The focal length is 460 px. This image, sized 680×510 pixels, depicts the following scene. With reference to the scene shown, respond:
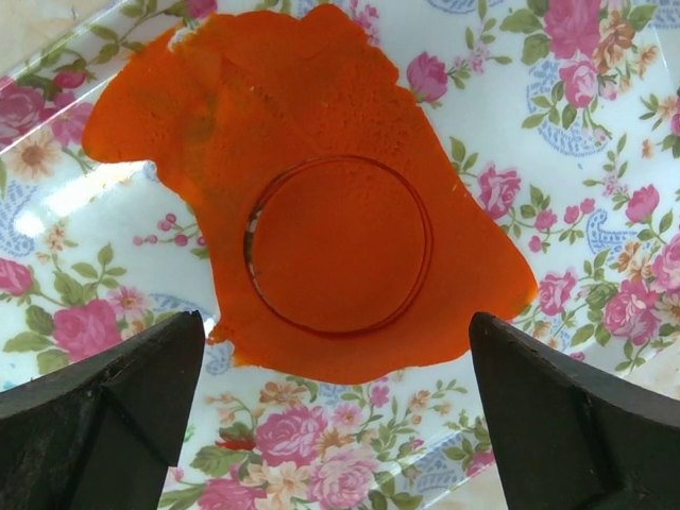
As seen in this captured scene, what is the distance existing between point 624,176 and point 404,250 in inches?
3.81

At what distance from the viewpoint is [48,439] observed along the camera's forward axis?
0.072 metres

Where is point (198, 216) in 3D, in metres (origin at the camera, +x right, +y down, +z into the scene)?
(-0.049, -0.013, 0.158)

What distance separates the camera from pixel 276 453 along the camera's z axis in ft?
0.629

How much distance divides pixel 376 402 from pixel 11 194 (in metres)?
0.153

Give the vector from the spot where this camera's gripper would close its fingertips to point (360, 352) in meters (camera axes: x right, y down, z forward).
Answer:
(0.010, 0.017, 0.032)

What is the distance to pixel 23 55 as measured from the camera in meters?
0.138

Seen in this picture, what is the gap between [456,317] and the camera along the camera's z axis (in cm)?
18.6

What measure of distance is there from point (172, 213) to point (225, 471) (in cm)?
10.9

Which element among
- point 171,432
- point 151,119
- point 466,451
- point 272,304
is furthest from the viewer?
point 466,451

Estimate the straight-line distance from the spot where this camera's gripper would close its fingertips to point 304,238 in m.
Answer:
0.033

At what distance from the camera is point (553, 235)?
185 millimetres

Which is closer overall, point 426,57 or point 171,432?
point 171,432

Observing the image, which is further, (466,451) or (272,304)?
(466,451)

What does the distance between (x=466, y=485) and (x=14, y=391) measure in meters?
0.195

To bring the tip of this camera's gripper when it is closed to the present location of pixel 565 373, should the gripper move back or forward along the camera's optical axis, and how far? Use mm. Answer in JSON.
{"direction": "back", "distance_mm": 57}

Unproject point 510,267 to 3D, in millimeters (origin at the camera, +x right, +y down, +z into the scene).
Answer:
(69, 5, 185)

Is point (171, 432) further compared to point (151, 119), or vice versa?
point (151, 119)

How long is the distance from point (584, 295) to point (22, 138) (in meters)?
0.219

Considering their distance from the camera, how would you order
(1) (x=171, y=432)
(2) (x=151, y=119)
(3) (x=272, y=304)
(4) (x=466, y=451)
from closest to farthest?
(1) (x=171, y=432)
(2) (x=151, y=119)
(3) (x=272, y=304)
(4) (x=466, y=451)

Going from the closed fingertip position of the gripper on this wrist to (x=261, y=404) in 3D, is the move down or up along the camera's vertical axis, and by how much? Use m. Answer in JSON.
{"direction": "down", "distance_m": 0.038}

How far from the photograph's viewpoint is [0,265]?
0.496 feet

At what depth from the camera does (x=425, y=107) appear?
16.2 cm

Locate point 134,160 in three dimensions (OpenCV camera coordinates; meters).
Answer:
(-0.067, -0.031, 0.151)

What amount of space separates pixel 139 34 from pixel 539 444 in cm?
15.6

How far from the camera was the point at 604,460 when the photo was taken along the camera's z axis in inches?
2.83

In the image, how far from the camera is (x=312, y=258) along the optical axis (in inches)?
6.58
